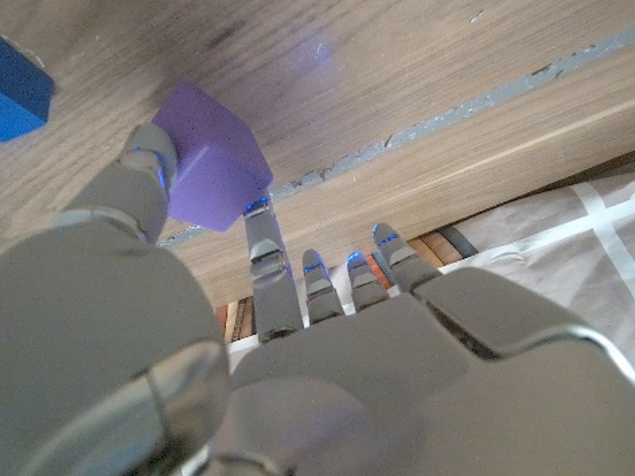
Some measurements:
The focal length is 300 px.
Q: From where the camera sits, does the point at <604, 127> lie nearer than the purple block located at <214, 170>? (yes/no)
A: no
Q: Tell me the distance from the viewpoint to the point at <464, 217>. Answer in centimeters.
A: 44.3
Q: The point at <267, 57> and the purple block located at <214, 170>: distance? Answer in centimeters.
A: 6.9
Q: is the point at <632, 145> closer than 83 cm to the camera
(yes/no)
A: yes
